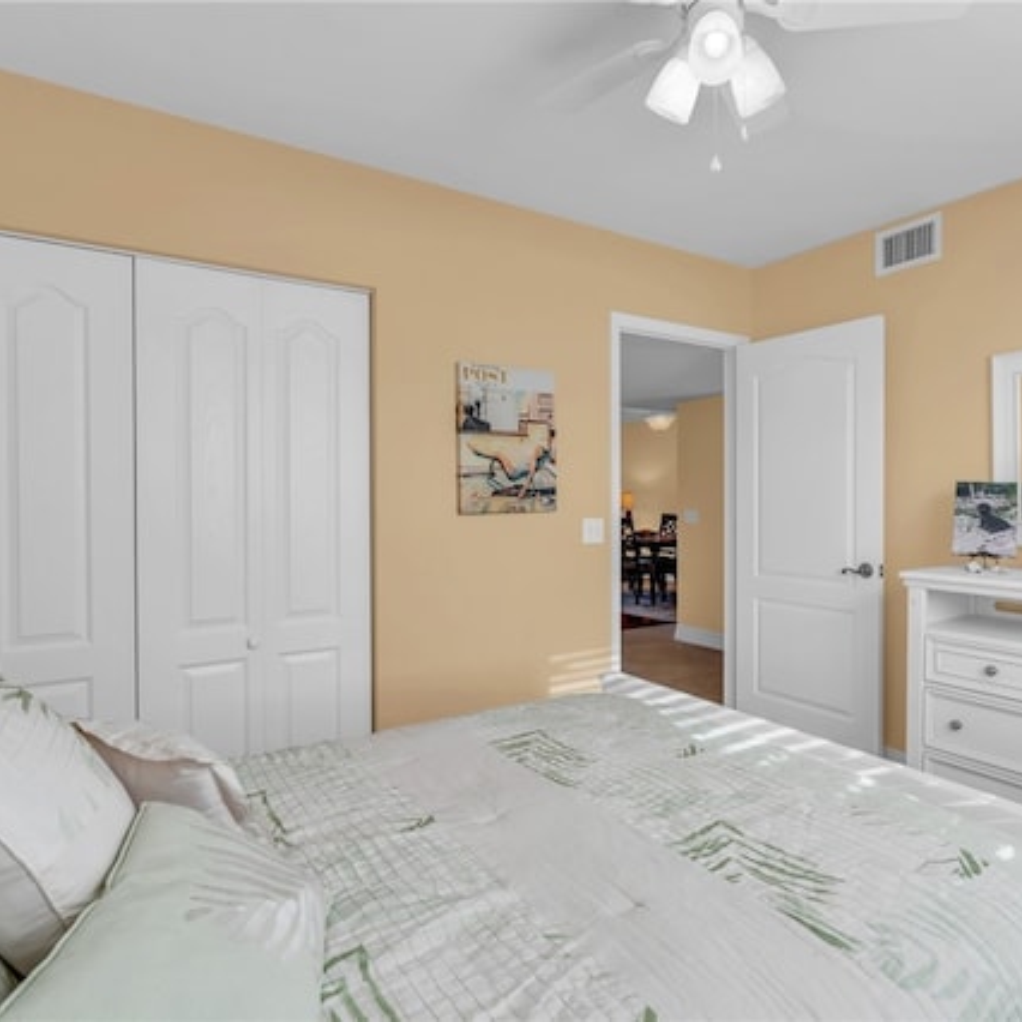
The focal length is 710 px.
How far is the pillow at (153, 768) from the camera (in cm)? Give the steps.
Opposite edges: (74, 724), (250, 825)
Real size ≈ 32.8 cm
Apparent size = √((250 − 74)² + (825 − 724)²) = 203 px
Distance = focal length × real size / apparent size = 710 × 32.8 / 203 = 114.7 cm
